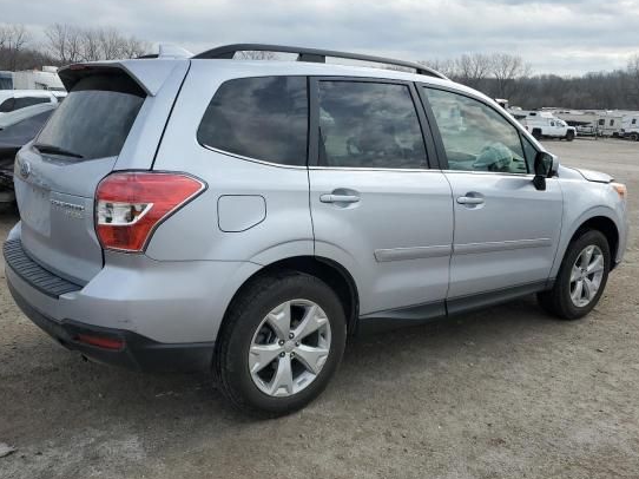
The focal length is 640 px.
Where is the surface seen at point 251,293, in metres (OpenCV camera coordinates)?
(-0.33, 0.26, 3.05)

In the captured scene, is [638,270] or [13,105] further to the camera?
[13,105]

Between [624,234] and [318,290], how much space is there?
3.25m

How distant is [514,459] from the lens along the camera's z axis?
3058 millimetres

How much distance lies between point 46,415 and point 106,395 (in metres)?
0.34

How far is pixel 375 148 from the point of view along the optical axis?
11.8ft

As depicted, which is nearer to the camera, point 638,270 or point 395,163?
point 395,163

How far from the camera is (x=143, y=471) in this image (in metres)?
2.86

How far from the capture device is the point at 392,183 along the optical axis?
3539 mm

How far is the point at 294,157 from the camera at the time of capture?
322 cm

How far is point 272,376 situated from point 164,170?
119 cm

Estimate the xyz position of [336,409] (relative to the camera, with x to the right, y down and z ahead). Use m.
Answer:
(0.09, 0.94, 3.48)

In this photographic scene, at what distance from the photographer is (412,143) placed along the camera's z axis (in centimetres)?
378

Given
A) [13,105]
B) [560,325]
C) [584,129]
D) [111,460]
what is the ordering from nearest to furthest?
[111,460] → [560,325] → [13,105] → [584,129]

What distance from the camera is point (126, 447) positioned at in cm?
305

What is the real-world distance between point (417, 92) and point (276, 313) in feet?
5.52

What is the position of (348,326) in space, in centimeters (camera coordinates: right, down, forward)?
(16, 49, 360)

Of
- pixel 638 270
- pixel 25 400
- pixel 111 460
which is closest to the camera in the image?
pixel 111 460

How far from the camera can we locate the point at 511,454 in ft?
10.2

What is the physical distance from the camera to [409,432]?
129 inches

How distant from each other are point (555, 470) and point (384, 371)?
127cm

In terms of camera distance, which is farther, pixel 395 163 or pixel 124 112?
pixel 395 163

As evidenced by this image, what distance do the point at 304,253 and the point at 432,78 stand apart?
1.63 meters
